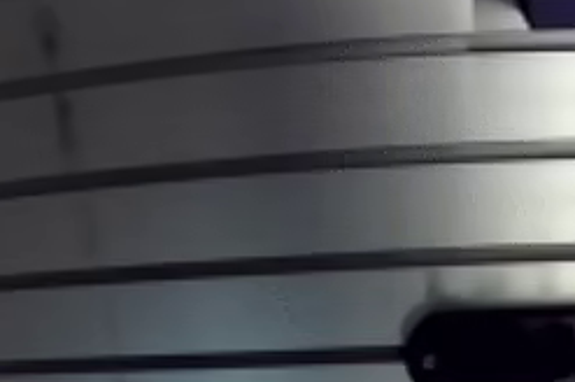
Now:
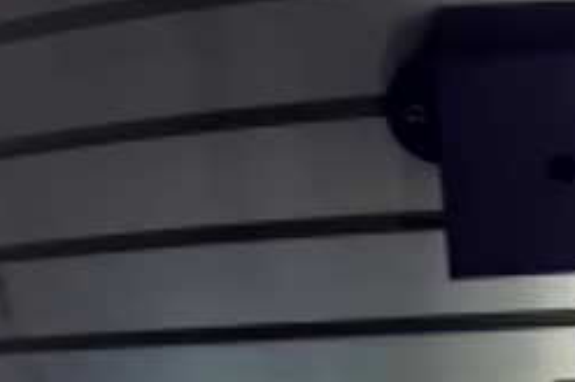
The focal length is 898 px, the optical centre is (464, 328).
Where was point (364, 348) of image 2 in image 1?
[426, 178]
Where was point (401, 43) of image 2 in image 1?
out of view
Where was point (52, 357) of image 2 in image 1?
[108, 195]
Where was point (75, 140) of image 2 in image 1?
out of view
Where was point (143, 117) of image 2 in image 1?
out of view
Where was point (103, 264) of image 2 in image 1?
[177, 88]
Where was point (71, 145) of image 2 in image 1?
out of view
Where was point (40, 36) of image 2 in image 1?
out of view
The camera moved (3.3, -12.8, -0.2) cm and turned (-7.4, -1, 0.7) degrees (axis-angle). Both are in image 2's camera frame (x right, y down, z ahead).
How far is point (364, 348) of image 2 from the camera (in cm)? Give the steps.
In image 1: (426, 178)
Lens distortion: small
Without the rotation = (426, 178) rotated by (7.4, 1, -0.7) degrees = (438, 56)
Disparity in y = 56 - 348 = -292 px
Pixels from centre = 56 - 328 = -272 px
Depth = (focal length * move down - pixels from centre * move ahead) / disparity = (898 * (-12.8) - (-272) * (-0.2)) / (-292) = (-11494.4 - 54.4) / (-292) = -11548.8 / (-292) = 39.6 cm
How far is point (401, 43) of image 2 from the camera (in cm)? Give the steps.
In image 1: out of view, so can't triangulate
Estimated depth: about 31.7 cm
